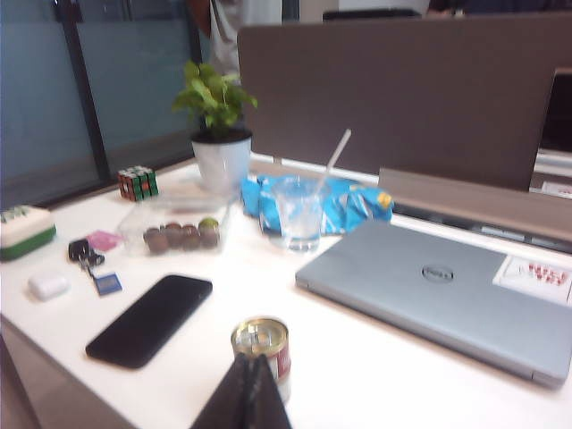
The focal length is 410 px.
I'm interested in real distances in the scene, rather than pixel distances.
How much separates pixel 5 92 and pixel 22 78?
128 mm

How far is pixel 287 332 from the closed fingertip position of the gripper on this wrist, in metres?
0.297

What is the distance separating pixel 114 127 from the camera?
2.936 metres

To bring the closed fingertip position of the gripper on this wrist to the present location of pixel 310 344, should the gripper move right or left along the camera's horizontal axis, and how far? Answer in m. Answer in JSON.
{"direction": "right", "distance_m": 0.031}

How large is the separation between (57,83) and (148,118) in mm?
706

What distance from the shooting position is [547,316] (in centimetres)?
46.7

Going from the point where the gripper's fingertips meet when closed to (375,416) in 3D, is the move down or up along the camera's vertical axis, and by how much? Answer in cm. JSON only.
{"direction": "down", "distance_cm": 15.1}

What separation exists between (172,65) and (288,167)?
2552 millimetres

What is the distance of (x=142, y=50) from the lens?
2.952 metres

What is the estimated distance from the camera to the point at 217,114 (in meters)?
0.838

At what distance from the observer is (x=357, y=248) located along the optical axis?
0.625m

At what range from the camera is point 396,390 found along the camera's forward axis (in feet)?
1.329

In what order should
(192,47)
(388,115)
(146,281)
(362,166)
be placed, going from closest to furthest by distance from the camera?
(146,281) → (388,115) → (362,166) → (192,47)

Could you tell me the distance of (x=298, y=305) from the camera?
1.758 feet

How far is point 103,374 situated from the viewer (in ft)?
1.437

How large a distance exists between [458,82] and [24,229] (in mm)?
798

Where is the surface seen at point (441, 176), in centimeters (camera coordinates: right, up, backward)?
(31.0, 7.5, -83.8)

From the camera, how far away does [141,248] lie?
0.660 m

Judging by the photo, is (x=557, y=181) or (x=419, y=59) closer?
(x=557, y=181)

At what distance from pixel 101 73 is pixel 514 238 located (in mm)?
2816

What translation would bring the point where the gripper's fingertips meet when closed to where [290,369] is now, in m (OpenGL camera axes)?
(0.009, -0.114, -0.298)

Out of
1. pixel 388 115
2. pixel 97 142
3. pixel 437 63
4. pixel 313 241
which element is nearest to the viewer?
pixel 313 241

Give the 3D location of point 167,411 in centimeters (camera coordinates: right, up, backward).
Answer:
(-11.9, -19.1, -39.3)

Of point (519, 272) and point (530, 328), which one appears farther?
point (519, 272)

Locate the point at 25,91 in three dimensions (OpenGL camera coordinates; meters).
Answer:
(-1.565, 0.716, -2.400)

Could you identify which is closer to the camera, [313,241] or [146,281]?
[146,281]

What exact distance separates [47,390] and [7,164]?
159.9 centimetres
